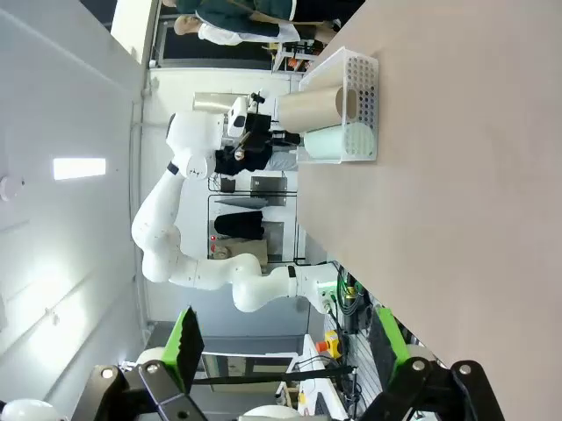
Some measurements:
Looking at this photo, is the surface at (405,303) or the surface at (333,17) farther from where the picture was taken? The surface at (333,17)
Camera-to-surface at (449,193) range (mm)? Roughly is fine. Approximately 352 millimetres
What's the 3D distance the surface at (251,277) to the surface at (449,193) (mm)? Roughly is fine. Approximately 814 millimetres
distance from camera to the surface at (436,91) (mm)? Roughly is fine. Approximately 362 millimetres
